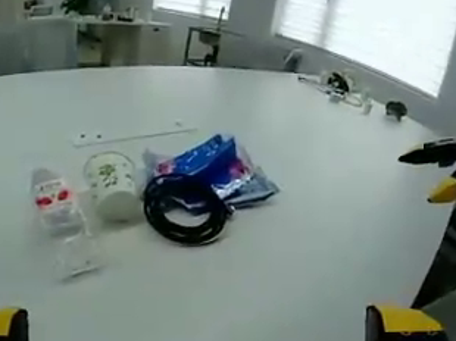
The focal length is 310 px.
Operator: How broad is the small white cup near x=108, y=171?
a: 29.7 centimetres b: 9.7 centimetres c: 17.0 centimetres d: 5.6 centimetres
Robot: d
